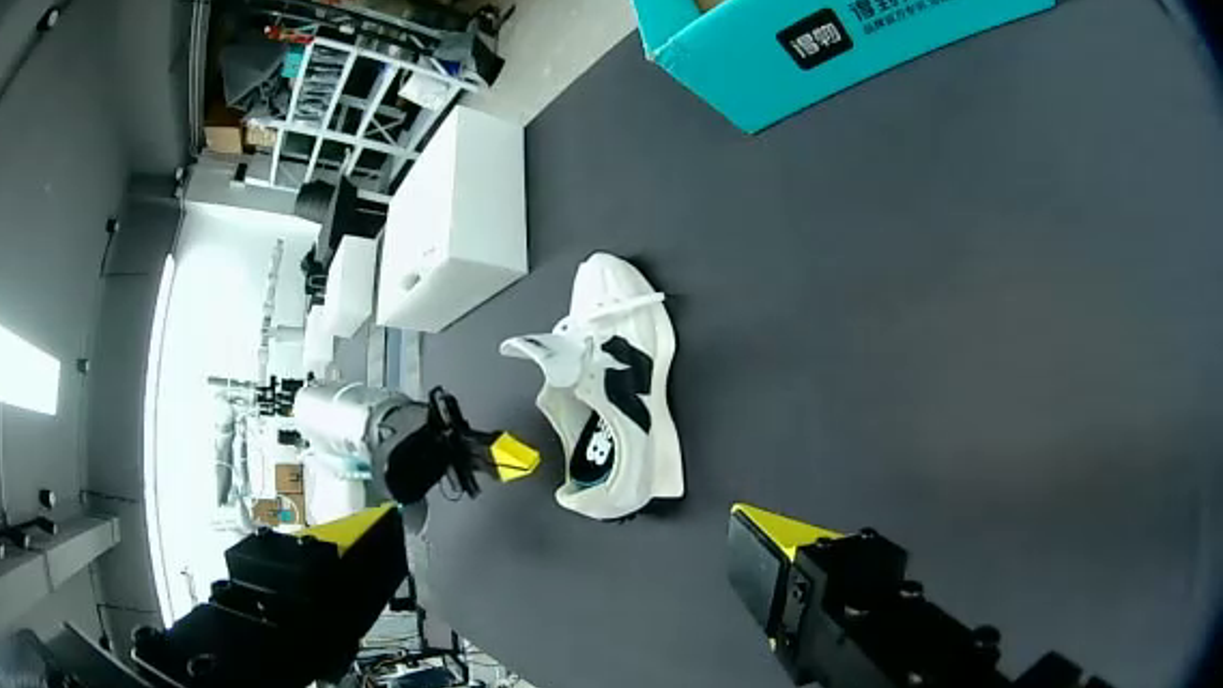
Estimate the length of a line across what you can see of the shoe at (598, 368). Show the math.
Physical size: about 24.0 cm
Edge pixels: (571, 295), (649, 502)
Size in pixels = sqrt((649 - 571)^2 + (502 - 295)^2) = 221 px
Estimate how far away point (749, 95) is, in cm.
34.4
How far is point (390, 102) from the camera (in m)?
3.774
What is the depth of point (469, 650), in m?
1.717
